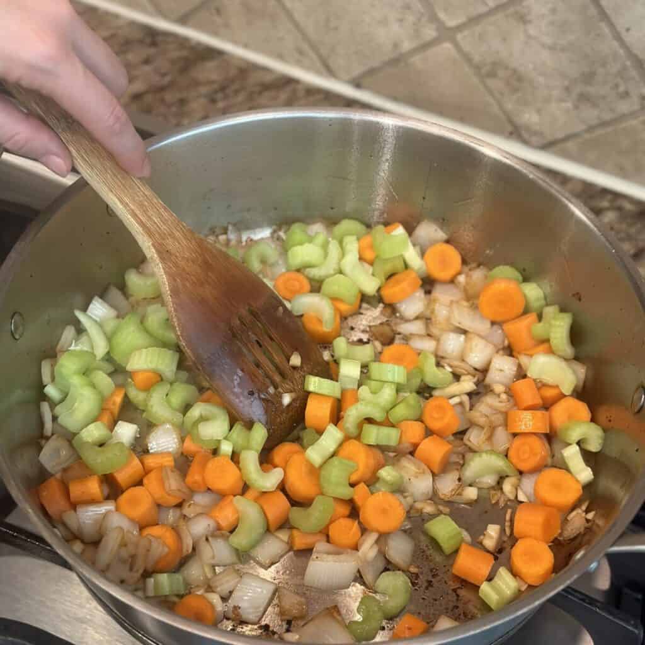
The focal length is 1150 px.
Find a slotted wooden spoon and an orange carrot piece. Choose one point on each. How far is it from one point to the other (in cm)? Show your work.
Slotted wooden spoon: at (203, 291), depth ~ 56.6 cm
Orange carrot piece: at (302, 479), depth ~ 56.3 cm
Difference across the image ~ 10.5 cm
Depth difference = 56.6 - 56.3 = 0.3 cm
Distance = sqrt(difference across the image**2 + depth difference**2) = sqrt(10.5**2 + 0.3**2) = 10.5 cm
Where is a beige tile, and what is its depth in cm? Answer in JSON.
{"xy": [440, 87], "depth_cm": 68.0}
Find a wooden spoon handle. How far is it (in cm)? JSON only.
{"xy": [109, 177], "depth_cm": 53.7}
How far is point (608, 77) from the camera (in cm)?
62.6
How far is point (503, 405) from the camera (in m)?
0.604
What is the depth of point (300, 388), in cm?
58.4
